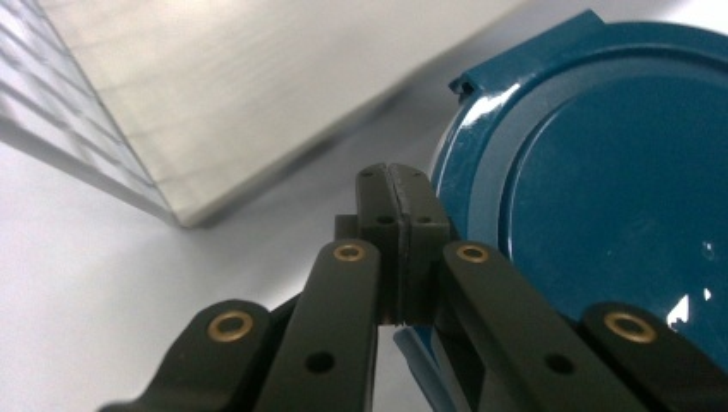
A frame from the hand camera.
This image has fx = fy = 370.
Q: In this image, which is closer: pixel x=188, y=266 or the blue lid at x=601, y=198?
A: The blue lid at x=601, y=198.
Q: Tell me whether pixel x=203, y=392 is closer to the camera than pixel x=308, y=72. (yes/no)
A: Yes.
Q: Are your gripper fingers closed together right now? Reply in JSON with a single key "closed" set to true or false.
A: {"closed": true}
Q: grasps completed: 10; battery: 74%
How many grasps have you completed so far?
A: You have completed 10 grasps so far.
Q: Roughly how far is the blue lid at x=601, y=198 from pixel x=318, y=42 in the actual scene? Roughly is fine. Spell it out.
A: Thirteen centimetres.
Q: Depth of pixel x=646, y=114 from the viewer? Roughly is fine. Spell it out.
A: Thirteen centimetres.
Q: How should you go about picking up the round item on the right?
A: Open your fingers and grip it by its raised rim or a tab at its edge, since the middle is broad and smooth.
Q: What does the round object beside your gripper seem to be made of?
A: Glossy plastic
